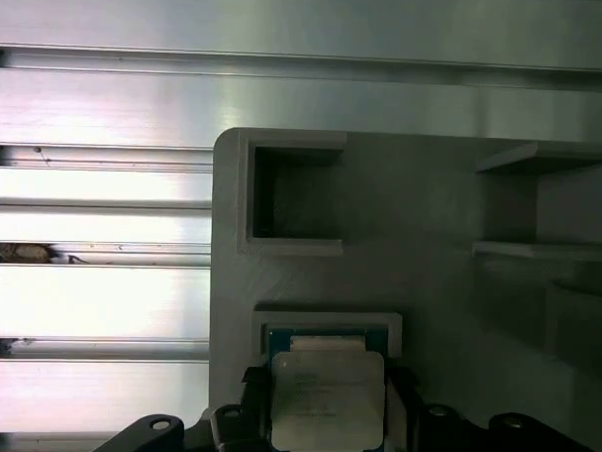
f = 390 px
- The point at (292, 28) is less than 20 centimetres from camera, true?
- Yes
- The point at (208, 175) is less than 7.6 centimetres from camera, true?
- No
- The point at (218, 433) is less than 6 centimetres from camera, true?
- No
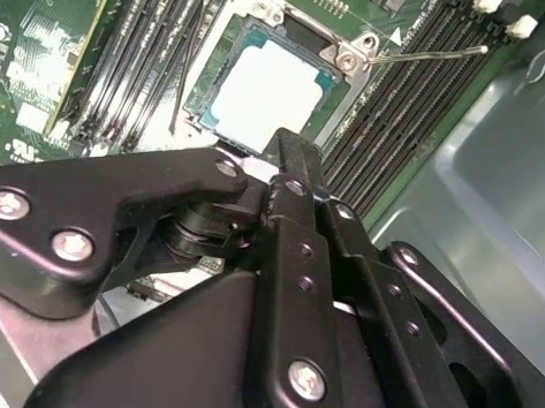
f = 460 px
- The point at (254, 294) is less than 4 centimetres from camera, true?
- No
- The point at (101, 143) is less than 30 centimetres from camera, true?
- Yes
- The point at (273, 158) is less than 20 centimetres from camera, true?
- Yes
